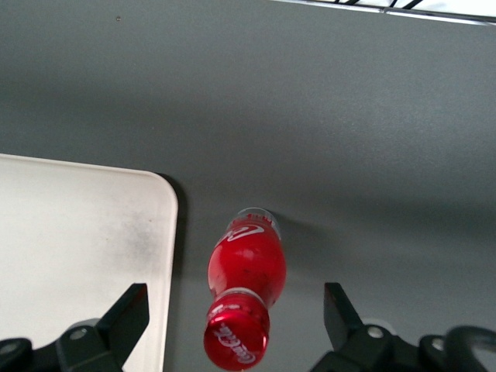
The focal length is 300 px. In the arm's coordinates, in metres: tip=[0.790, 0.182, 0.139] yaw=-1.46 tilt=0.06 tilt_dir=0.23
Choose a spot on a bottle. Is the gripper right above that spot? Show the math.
Bottle: pixel (246, 272)
Going straight down, the gripper lands at: (232, 288)
Gap right in the picture ≈ 0.007 m
Gap up in the picture ≈ 0.008 m
Picture right, in the arm's axes = (cos(yaw), sin(yaw)) = (cos(-1.46), sin(-1.46)) = (0.111, -0.994)
Picture up, in the arm's axes = (-sin(yaw), cos(yaw)) = (0.994, 0.111)
Move = gap right · picture right + gap up · picture up = 0.007 · (0.111, -0.994) + 0.008 · (0.994, 0.111) = (0.009, -0.006) m
Goal = tip + move = (0.790, 0.182) + (0.009, -0.006) = (0.799, 0.176) m
Length of the move = √(0.009² + (-0.006)²) = 0.011 m
Lined up (within 0.02 m)? 0.011 < 0.02, so yes
